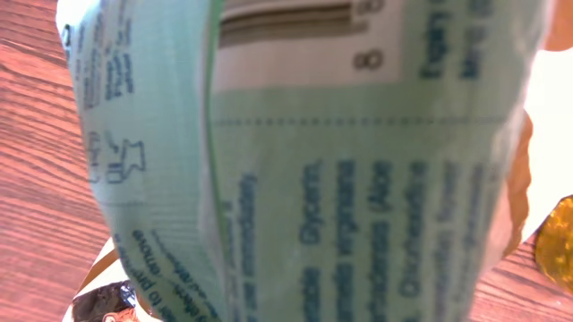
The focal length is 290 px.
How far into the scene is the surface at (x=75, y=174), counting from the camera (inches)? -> 6.3 inches
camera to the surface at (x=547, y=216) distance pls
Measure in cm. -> 17.1 centimetres
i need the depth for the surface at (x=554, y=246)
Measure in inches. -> 6.5 inches
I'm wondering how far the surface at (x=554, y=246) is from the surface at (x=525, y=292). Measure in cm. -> 3.4 centimetres
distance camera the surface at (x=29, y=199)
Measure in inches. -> 6.3 inches
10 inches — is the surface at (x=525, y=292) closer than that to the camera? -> yes
